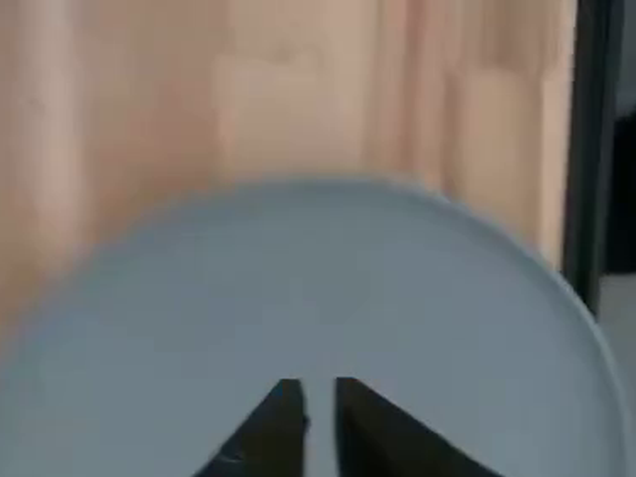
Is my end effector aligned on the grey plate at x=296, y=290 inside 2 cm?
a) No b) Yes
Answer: b
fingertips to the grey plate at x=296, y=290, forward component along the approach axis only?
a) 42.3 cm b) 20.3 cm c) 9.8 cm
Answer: c
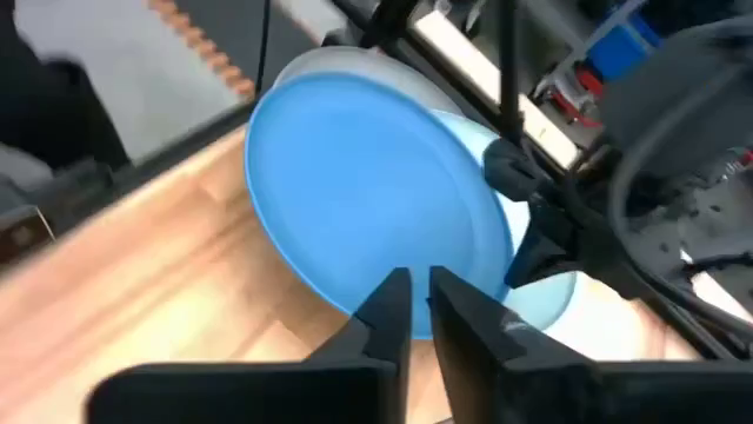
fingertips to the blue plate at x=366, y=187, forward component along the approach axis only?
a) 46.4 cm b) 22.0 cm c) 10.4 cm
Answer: b
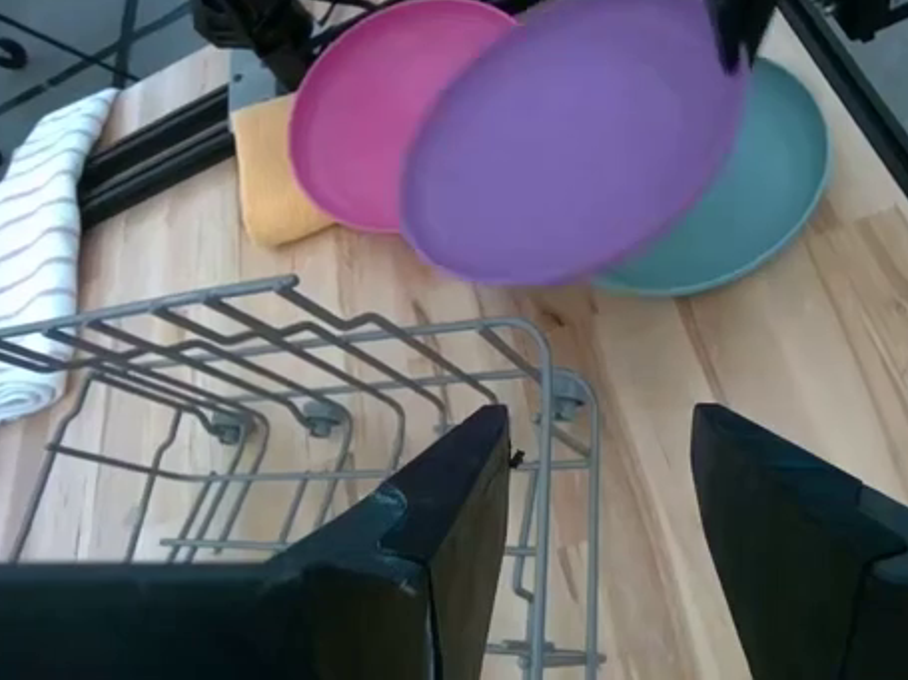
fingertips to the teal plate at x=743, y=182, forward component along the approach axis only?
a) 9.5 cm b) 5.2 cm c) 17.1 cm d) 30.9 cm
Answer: d
